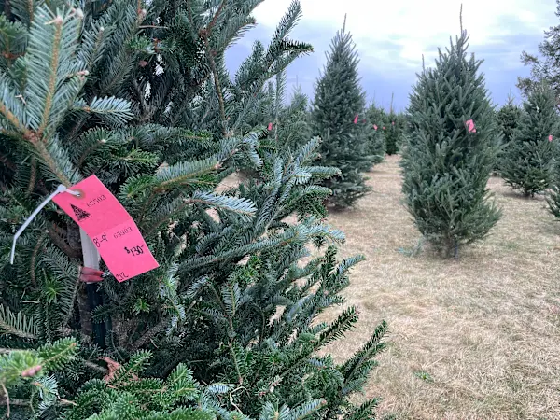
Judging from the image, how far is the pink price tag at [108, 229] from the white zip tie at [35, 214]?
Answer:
0.080 metres
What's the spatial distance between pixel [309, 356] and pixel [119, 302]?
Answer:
0.266 metres
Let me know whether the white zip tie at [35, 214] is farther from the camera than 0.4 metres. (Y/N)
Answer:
Y
